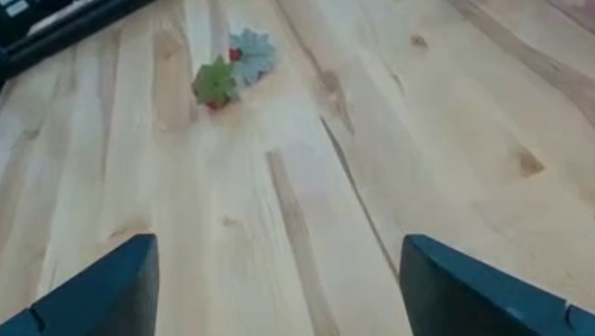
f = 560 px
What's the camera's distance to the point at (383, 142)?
approximately 0.339 meters
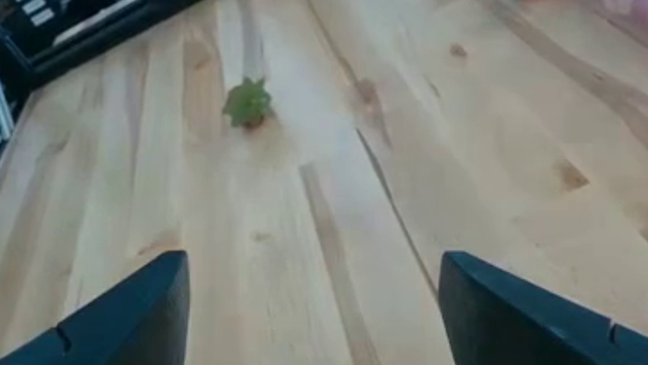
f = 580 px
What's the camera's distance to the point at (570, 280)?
approximately 0.247 meters
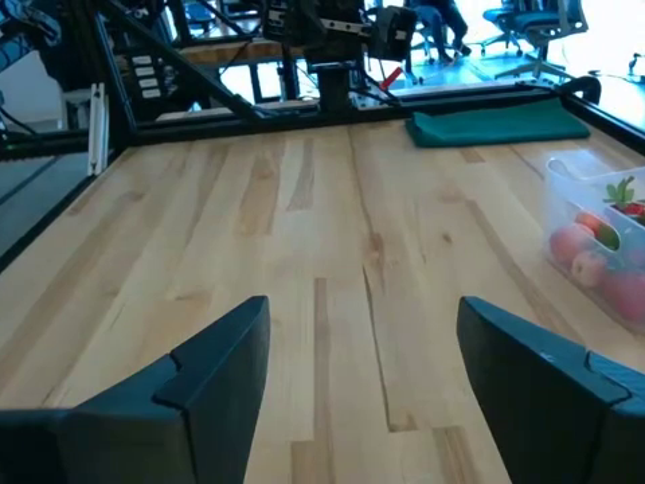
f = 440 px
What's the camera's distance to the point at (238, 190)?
approximately 0.558 meters
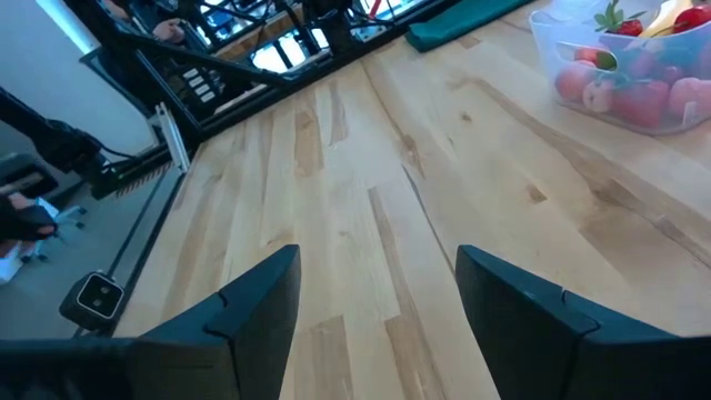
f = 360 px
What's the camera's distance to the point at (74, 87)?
approximately 3.127 meters
